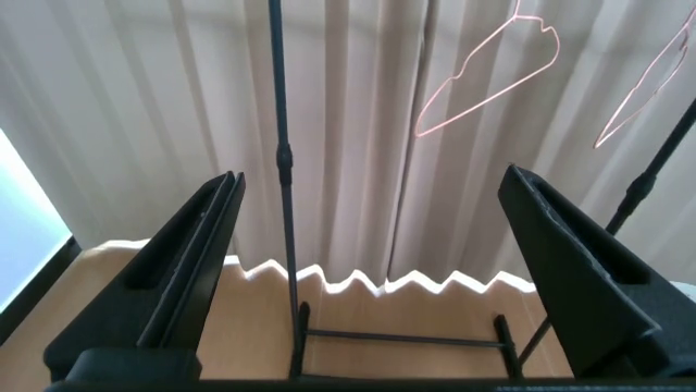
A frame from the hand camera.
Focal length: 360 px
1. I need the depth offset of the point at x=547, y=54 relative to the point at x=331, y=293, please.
-52.5 cm
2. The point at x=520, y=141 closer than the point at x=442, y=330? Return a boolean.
True
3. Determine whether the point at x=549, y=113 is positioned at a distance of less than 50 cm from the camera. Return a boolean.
False
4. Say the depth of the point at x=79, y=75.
104.9 cm
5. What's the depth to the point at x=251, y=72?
100.0 cm
